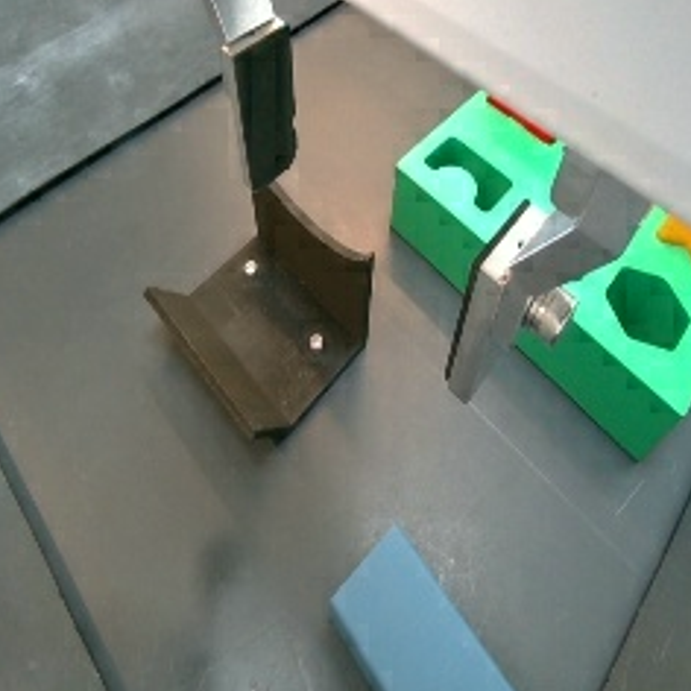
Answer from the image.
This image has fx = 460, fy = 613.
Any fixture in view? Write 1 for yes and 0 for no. 1
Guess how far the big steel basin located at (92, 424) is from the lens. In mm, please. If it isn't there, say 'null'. null
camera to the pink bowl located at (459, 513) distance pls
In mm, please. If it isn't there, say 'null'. null
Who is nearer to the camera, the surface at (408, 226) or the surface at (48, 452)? The surface at (48, 452) is in front.
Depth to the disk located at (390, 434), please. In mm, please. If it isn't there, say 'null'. null
